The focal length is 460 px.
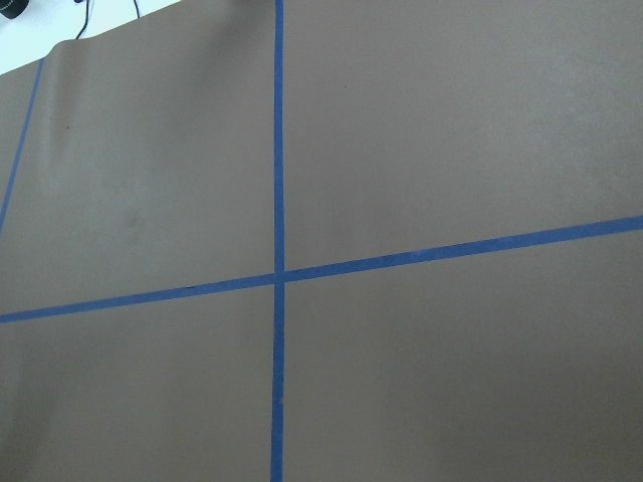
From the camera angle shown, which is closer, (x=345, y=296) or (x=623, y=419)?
(x=623, y=419)

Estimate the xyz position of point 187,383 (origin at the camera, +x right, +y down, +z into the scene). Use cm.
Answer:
(-11.9, 12.8, 41.2)

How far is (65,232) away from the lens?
1.774 ft

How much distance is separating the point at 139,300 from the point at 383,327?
25.3cm

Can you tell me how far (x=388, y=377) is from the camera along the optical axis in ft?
1.146

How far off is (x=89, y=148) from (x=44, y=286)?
17.8 cm

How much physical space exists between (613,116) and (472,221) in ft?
0.431

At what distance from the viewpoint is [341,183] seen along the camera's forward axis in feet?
1.388

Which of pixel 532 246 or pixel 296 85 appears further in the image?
pixel 296 85

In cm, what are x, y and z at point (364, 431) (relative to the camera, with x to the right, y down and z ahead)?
(3.1, 14.2, 34.2)

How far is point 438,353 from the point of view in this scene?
34.2 cm

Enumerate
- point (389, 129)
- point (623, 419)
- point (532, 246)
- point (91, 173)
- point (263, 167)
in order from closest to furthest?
point (623, 419) → point (532, 246) → point (389, 129) → point (263, 167) → point (91, 173)

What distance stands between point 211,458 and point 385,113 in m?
0.336

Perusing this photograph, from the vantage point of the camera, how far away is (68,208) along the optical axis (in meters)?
0.554

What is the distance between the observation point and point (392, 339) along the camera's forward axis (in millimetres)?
357

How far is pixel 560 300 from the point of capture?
32.4 centimetres

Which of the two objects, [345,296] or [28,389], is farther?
[28,389]

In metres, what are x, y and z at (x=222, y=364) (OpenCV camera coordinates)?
(-0.087, 0.109, 0.405)

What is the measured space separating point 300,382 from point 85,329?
25.1 centimetres

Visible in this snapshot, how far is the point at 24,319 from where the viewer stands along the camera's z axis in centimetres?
51.6

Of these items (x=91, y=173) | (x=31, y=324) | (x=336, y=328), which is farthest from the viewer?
(x=91, y=173)

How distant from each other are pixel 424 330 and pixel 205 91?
36.8 cm

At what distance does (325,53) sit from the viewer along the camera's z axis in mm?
485
